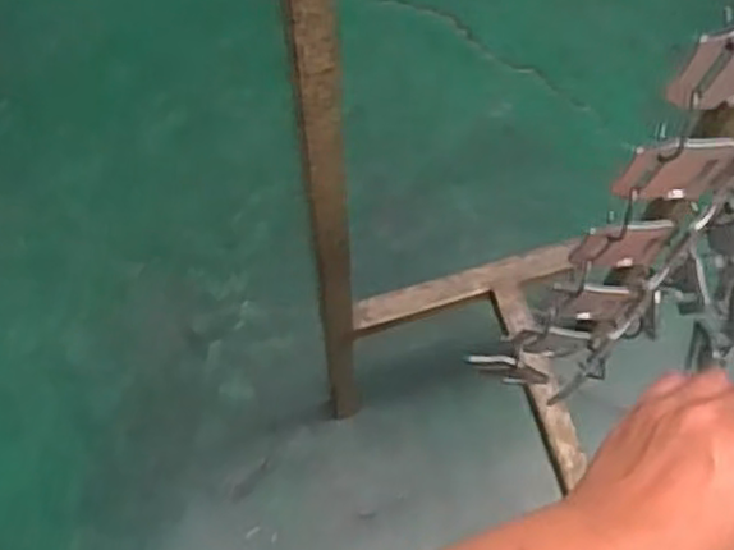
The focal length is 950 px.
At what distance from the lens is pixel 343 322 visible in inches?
38.32

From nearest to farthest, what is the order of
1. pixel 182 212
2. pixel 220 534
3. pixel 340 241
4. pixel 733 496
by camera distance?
pixel 733 496, pixel 340 241, pixel 220 534, pixel 182 212

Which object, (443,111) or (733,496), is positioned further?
(443,111)

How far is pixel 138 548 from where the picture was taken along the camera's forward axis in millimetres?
1241

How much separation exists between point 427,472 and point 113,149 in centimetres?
65.9

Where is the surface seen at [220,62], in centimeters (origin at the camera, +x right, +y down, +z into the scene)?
(-24.6, -35.8, 160.0)

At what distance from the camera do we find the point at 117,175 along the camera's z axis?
141.3cm

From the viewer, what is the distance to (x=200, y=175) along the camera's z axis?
1.529 metres

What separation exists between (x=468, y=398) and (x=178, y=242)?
472 millimetres

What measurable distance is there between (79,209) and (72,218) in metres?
0.017

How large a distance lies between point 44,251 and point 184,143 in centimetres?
28.4

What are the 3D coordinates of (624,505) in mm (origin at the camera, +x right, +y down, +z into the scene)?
(105, 94, 389)

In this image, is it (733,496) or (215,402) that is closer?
(733,496)

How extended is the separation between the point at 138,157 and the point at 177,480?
492 mm

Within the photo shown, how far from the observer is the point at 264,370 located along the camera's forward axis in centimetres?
132.2

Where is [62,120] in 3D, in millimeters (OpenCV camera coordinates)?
(-456, -231, 1438)

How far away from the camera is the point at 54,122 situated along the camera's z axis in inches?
56.69

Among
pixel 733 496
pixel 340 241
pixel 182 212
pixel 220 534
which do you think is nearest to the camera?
pixel 733 496

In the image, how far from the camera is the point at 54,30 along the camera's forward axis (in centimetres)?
151.8

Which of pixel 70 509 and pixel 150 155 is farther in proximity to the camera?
pixel 150 155

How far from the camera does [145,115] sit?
58.31 inches

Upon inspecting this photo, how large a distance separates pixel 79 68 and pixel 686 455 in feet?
4.218

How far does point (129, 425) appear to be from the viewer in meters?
1.299
